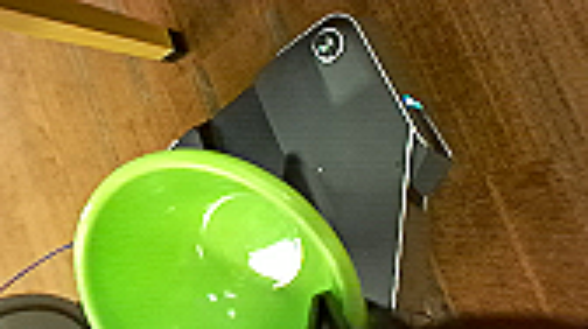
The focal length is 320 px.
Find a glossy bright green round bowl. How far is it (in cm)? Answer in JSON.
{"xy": [208, 250], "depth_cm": 17.0}
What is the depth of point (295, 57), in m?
0.57
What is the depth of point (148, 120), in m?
1.23
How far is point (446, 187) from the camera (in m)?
0.74
